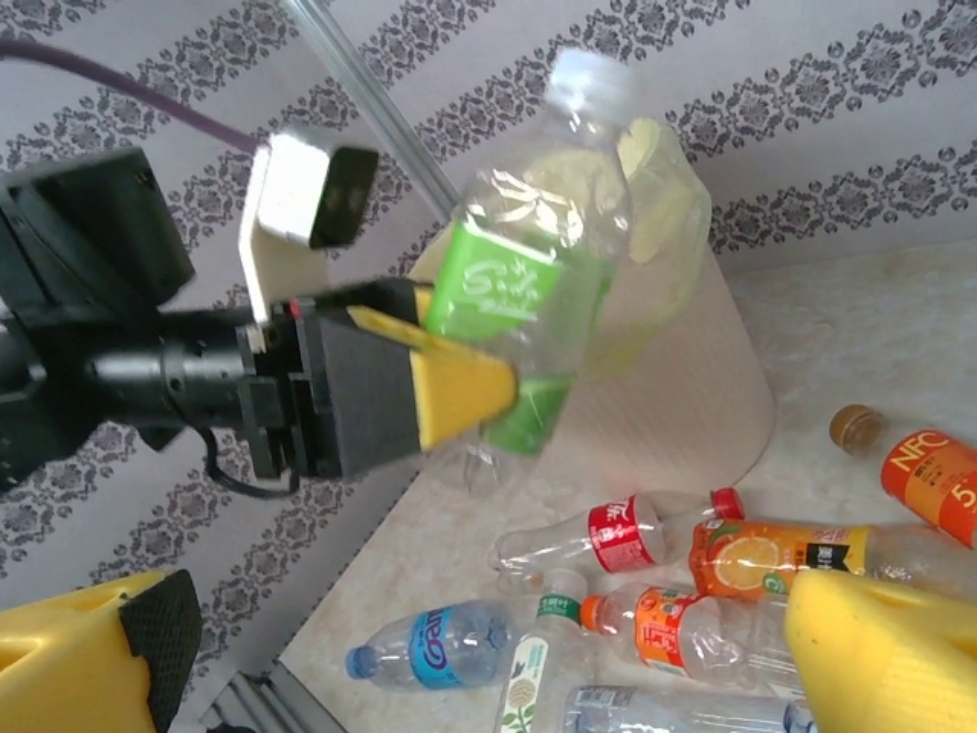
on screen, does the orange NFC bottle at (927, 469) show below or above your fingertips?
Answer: Above.
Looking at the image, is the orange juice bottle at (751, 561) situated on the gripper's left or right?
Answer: Right.
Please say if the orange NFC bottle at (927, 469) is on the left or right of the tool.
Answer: Right.
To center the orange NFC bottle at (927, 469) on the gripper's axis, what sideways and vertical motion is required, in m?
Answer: 0.292 meters to the right / 0.157 meters down.
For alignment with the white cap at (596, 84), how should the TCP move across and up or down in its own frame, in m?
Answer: 0.035 meters to the right / 0.072 meters up.
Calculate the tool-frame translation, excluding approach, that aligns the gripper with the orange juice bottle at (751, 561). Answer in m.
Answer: 0.188 meters to the right / 0.233 meters down.
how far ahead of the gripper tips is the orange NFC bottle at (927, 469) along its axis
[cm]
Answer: 25.8 centimeters.
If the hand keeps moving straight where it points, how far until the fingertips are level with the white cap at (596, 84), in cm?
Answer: 14.6 centimeters.
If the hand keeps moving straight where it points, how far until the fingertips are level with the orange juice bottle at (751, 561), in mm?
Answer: 255 millimeters.
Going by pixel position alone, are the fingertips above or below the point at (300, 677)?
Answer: Above.
